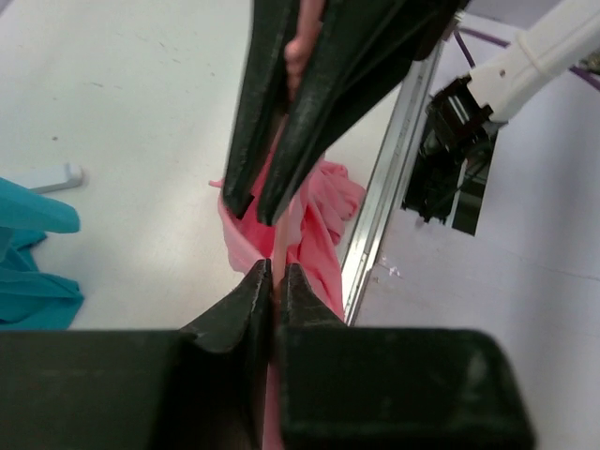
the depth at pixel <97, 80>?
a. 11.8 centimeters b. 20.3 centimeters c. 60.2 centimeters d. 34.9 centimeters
c
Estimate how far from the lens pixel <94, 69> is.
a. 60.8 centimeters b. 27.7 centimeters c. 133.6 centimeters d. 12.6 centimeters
a
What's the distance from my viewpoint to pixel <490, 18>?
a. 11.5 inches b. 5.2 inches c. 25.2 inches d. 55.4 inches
c
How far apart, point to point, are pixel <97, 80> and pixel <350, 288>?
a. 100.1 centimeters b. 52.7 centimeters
b
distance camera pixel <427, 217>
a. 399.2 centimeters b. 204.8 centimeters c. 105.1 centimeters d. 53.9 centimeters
d
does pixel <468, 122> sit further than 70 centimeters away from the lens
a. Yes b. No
b
